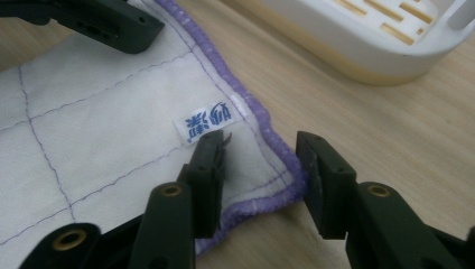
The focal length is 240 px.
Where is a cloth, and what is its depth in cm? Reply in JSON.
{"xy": [96, 102], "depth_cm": 11.3}
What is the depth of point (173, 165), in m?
0.10
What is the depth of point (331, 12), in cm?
11.1
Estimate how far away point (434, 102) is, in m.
0.12
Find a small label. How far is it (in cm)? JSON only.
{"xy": [213, 117], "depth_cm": 10.0}
